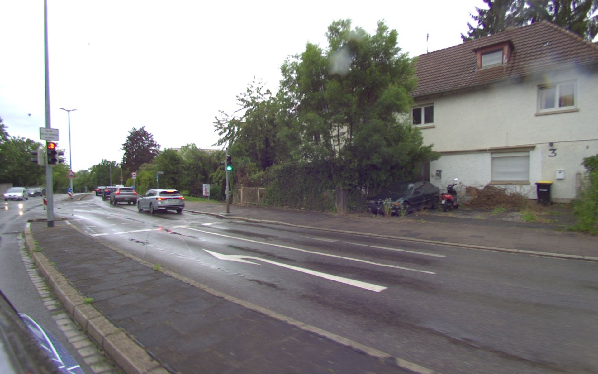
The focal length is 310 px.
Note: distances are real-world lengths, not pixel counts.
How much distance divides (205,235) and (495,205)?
500 inches

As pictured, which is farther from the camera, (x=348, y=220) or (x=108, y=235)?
(x=348, y=220)

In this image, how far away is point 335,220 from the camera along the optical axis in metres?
13.1

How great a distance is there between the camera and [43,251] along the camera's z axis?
7.02 metres

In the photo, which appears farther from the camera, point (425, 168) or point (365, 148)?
point (425, 168)

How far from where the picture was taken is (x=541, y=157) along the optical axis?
13912 mm

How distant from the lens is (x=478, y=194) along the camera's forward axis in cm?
1518

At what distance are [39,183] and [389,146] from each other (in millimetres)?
92179

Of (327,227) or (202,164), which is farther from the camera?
(202,164)

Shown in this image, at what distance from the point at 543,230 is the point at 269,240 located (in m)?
13.4

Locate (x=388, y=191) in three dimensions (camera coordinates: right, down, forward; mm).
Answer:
(4306, 263, 14275)

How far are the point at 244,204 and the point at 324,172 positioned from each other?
8280 millimetres

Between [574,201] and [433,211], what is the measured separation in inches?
223

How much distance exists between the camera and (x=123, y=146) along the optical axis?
74.8m

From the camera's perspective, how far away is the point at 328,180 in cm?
1510

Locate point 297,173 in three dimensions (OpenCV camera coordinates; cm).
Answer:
(18, -65, 1683)

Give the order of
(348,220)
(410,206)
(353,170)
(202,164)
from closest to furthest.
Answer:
(410,206)
(348,220)
(353,170)
(202,164)

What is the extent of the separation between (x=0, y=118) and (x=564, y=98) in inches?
2692

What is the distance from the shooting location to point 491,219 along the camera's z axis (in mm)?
11198

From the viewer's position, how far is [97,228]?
1269 centimetres

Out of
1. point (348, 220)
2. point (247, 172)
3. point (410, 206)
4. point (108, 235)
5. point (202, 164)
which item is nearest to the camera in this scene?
point (108, 235)

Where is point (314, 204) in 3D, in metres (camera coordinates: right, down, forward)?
(1.04, 0.95, 15.93)

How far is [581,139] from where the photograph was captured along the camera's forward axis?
13.0 meters
